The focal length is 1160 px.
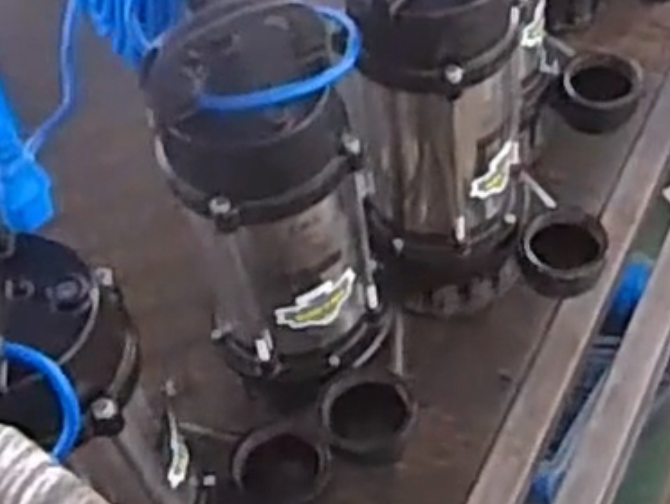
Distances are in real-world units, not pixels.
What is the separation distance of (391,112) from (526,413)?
0.924 feet

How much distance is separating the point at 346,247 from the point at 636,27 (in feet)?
1.875

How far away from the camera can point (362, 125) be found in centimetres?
92.4

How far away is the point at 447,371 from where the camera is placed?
40.10 inches

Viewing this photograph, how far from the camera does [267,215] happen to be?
787mm

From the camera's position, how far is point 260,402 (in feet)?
3.246

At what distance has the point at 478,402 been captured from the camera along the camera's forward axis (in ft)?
3.313

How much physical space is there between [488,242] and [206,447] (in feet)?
0.950

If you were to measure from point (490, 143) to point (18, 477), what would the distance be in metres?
0.550

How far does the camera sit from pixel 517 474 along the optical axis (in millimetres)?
945

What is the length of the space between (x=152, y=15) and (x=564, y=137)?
0.474 meters

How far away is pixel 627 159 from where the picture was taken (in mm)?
1133

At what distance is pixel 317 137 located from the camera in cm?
77.3

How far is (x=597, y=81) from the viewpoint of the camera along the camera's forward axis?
1.090 metres

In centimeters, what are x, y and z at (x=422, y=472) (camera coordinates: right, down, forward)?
(7.3, 18.7, 97.3)

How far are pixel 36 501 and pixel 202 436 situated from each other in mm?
477

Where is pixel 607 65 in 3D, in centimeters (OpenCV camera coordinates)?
(25.6, -17.6, 108.5)

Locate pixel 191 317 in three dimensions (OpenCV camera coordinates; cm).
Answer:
(-11.9, 5.7, 100.5)
